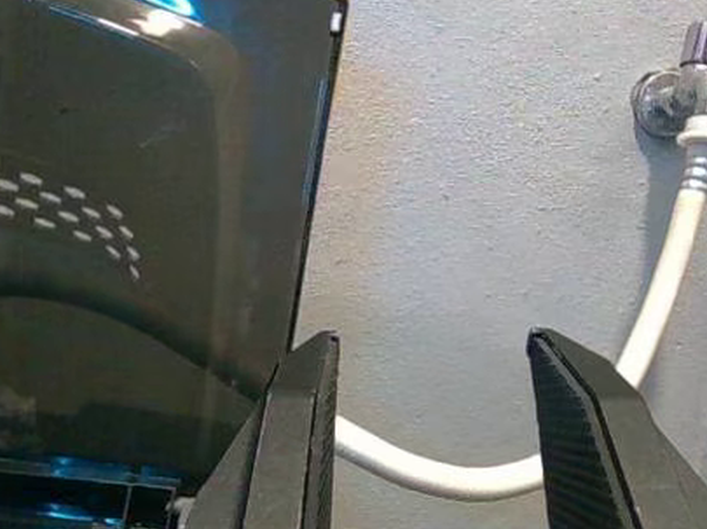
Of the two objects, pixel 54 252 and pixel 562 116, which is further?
pixel 562 116

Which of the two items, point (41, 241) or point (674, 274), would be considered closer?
point (41, 241)

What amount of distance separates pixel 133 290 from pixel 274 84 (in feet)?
0.413

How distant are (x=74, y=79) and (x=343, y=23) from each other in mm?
136

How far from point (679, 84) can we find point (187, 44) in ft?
1.216

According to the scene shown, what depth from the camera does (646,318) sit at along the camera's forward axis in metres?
0.476

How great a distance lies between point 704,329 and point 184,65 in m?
0.469

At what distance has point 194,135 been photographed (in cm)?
35.3

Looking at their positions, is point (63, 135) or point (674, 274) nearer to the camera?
point (63, 135)

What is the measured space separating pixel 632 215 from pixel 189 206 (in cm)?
37.9

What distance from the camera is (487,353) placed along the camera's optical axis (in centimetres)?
56.8

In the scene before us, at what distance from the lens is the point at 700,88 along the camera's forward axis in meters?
0.504

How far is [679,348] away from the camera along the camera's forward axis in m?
0.585

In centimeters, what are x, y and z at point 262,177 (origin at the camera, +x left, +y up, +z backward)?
(4.6, 4.5, -36.1)

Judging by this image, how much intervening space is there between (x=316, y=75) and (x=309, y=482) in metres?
0.309

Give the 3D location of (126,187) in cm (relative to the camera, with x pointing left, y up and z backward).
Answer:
(11.2, 3.8, -35.0)

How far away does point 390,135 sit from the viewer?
1.767 ft

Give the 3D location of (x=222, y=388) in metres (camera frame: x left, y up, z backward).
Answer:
(0.068, -0.064, -0.367)

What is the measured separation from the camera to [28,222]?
346 millimetres

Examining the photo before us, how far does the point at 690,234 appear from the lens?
1.604 feet

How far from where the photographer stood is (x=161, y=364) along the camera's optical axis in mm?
362

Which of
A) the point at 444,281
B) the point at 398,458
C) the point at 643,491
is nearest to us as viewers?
the point at 643,491

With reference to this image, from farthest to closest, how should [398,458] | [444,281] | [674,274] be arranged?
[444,281], [674,274], [398,458]
